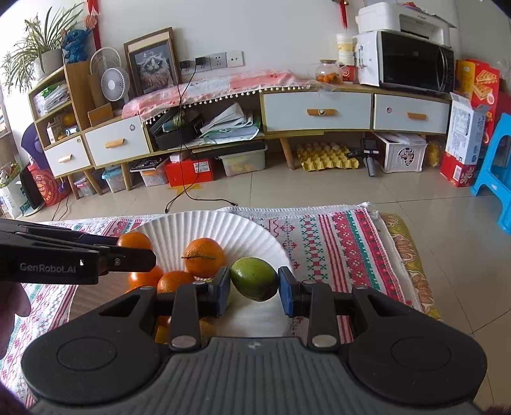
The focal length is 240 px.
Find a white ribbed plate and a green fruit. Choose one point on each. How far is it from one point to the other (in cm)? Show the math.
White ribbed plate: pixel (240, 237), depth: about 23.3 cm
Green fruit: pixel (252, 275), depth: about 13.1 cm
Gap across the image: about 1.8 cm
Depth gap = 23.3 - 13.1 = 10.2 cm
Total distance = sqrt(gap across the image^2 + depth gap^2) = sqrt(1.8^2 + 10.2^2) = 10.4 cm
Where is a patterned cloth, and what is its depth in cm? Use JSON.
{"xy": [338, 248], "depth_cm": 24.0}
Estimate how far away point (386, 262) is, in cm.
21.2
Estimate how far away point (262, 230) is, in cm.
22.3
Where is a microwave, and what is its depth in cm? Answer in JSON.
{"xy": [391, 59], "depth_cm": 70.1}
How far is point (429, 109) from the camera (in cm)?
81.7
